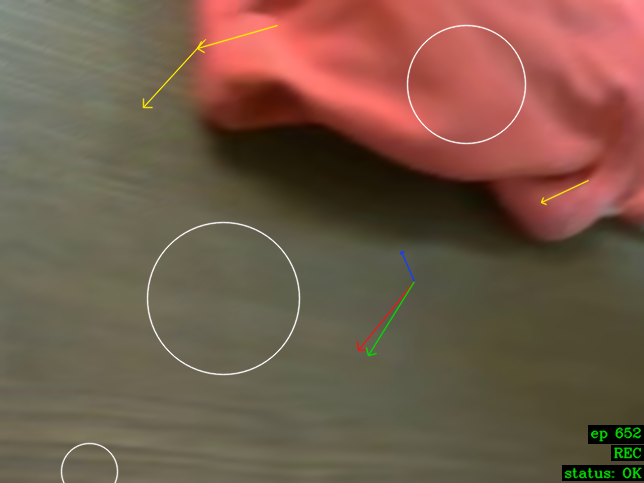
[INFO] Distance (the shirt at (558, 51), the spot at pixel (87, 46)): 0.176 metres
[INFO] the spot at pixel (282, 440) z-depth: 0.255 metres
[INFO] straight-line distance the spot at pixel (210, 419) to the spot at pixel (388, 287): 0.079 metres
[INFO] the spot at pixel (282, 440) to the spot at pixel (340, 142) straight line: 0.107 metres
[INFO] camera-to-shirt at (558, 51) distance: 0.304 metres
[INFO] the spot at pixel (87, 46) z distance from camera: 0.253 metres
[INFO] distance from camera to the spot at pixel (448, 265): 0.295 metres
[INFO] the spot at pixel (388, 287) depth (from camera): 0.283 metres
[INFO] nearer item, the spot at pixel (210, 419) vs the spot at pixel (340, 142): the spot at pixel (210, 419)
